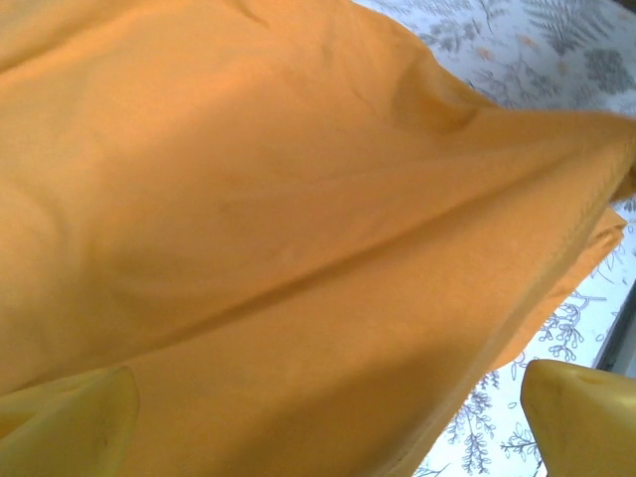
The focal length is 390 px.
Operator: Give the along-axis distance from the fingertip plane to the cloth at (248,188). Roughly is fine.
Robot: 0.16 m more.
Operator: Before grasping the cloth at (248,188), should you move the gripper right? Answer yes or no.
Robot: no
